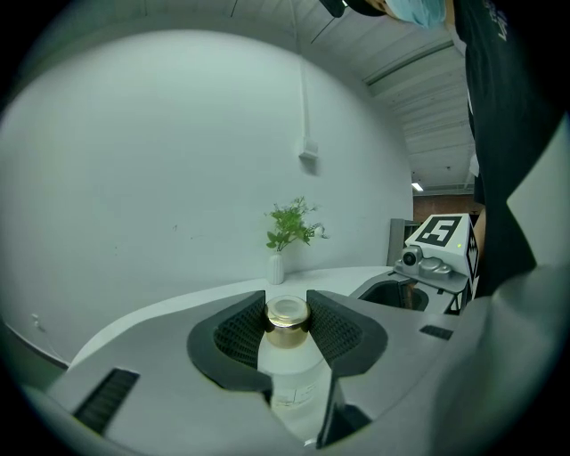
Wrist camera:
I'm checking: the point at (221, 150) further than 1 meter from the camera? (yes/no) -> No.
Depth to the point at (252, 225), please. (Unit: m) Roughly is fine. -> 0.53
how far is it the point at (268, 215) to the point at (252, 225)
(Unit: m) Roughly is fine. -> 0.08
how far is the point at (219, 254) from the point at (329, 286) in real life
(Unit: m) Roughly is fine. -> 0.44
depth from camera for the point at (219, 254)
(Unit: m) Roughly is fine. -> 0.47
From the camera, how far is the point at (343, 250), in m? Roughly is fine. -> 0.80
